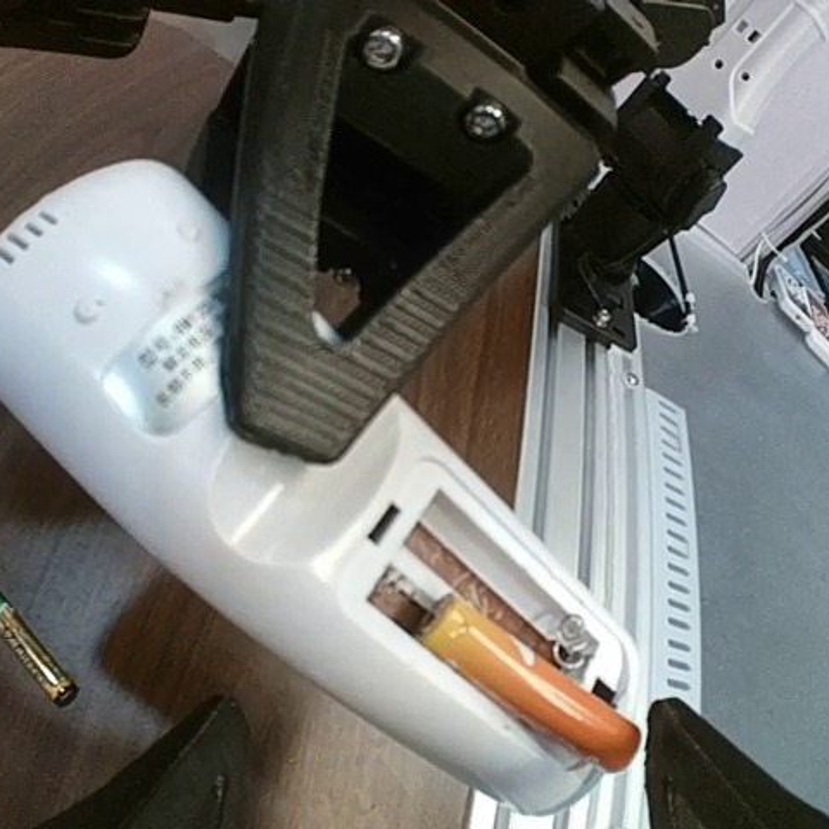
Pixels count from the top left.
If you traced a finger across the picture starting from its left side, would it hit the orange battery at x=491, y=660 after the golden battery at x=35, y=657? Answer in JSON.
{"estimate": "yes"}
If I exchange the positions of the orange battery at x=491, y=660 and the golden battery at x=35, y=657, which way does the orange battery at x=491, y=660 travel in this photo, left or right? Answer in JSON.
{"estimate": "left"}
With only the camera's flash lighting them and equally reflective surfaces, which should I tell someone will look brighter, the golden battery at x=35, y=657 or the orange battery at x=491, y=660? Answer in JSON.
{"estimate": "the orange battery"}
